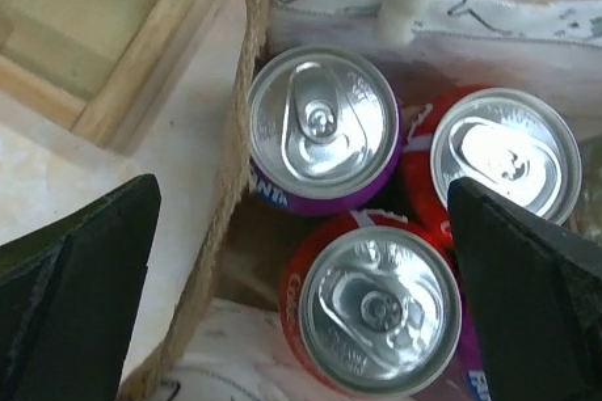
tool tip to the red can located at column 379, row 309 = 5.1 centimetres
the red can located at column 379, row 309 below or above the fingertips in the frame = below
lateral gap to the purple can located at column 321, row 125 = 0.6 centimetres to the right
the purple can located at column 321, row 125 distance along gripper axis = 3.3 centimetres
